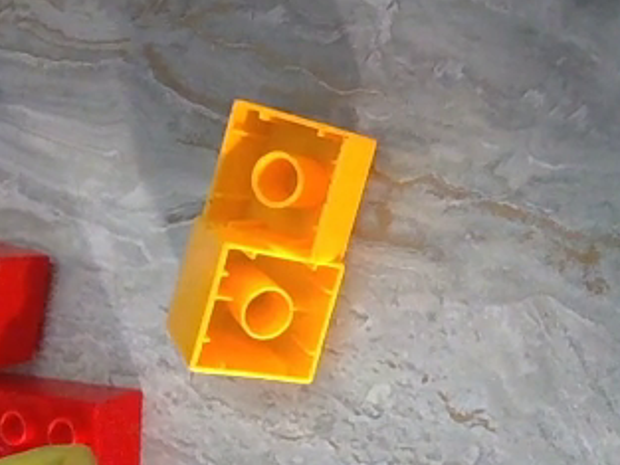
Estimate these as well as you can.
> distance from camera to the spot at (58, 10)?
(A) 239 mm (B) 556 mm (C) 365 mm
(A)
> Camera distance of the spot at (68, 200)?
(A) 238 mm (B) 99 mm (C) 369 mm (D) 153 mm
(A)
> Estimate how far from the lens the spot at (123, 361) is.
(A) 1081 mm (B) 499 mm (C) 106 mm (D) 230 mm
(D)
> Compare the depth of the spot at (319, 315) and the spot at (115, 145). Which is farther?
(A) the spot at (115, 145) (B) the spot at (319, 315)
(A)
